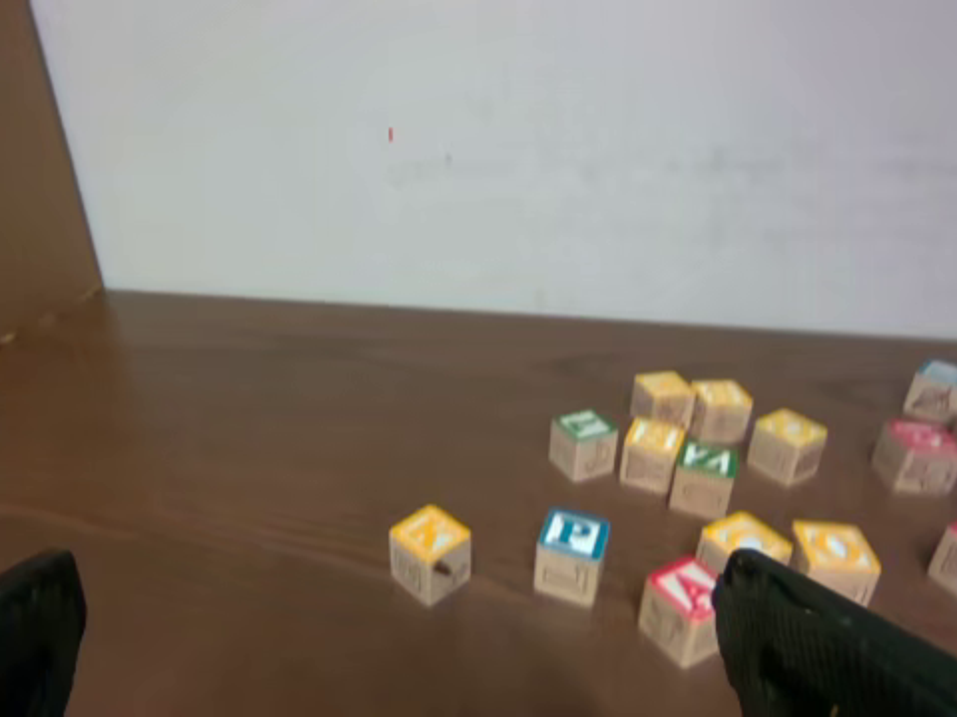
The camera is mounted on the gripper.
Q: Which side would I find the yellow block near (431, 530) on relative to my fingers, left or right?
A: right
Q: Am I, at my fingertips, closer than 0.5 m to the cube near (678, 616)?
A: yes
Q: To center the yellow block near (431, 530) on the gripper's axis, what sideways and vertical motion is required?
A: 1.9 cm right; 14.6 cm down
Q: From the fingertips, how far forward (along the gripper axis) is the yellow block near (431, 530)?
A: 18.0 cm
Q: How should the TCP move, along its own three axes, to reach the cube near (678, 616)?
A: 12.2 cm right; 14.8 cm down; 12.8 cm forward
